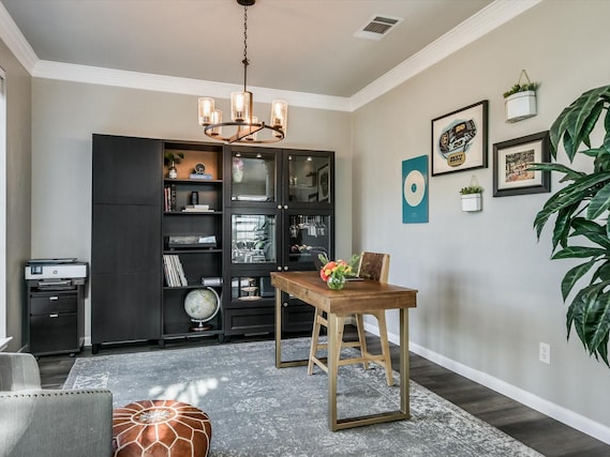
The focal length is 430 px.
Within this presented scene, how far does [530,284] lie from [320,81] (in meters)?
3.05

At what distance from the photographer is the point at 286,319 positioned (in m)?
4.71

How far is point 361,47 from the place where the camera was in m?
3.82

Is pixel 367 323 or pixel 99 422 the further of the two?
pixel 367 323

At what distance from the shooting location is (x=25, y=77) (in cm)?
407

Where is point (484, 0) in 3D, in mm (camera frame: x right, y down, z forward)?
(1235, -1574, 2963)

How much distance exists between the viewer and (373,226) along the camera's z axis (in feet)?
16.1

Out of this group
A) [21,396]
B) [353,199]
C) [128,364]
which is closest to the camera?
[21,396]

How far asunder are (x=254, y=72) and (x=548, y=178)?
3008 millimetres

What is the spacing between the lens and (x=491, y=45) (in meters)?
3.16

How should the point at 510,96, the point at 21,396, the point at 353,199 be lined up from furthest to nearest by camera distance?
the point at 353,199, the point at 510,96, the point at 21,396

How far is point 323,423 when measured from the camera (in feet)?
8.32

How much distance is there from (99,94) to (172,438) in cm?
390

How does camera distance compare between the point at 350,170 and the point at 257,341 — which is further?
the point at 350,170

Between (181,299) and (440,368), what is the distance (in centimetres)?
272

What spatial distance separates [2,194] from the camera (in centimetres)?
358

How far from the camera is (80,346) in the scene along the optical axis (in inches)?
164

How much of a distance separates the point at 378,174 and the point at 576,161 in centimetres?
245

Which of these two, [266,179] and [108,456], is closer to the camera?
[108,456]

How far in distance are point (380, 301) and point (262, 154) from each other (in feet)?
8.73

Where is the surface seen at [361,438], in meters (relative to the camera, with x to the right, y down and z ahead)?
(0.31, 1.15, 2.36)

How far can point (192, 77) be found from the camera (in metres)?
4.63

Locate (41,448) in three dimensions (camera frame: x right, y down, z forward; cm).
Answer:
(-77, 64, 128)
